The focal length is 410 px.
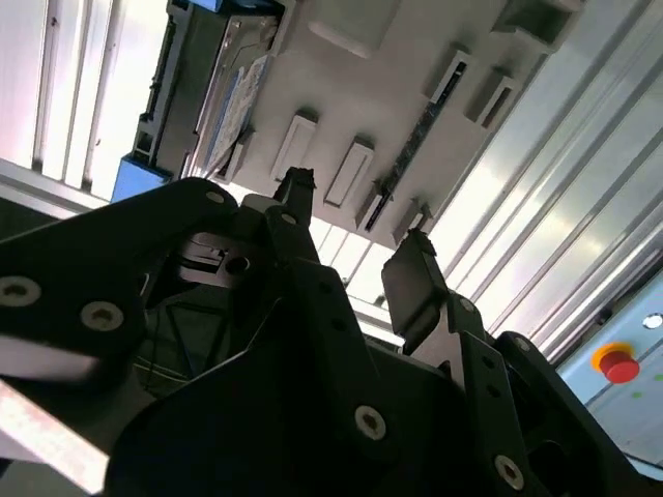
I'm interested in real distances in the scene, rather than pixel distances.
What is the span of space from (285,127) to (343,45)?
15.3 cm

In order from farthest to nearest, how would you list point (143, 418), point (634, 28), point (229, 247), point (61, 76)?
point (61, 76) > point (634, 28) > point (229, 247) > point (143, 418)

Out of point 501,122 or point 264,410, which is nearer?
point 264,410

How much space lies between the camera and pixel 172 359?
145.0 centimetres

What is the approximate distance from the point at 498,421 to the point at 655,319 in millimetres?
380

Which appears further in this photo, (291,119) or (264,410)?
(291,119)

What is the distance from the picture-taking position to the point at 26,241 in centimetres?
6.7

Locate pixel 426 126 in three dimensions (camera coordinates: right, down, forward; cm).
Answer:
(6.8, -8.4, 28.7)

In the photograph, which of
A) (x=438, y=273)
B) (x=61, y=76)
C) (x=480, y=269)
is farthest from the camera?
(x=480, y=269)

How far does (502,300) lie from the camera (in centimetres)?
39.5

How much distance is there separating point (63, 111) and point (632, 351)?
0.529 m

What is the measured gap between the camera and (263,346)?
3.14 inches

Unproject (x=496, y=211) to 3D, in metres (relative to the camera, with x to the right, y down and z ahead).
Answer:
(0.142, -0.030, 0.349)

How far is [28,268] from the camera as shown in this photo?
0.063 metres

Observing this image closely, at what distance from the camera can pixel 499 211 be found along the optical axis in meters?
0.349

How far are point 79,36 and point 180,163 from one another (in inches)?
7.88

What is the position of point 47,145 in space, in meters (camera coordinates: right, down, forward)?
(-0.227, -0.081, 0.327)

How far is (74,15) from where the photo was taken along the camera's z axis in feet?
0.921

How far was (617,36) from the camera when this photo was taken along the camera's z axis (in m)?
0.281

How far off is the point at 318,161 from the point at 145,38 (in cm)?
14.9

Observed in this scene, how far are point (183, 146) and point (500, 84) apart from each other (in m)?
0.212

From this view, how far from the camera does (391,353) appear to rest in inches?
3.56

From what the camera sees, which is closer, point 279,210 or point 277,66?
point 279,210
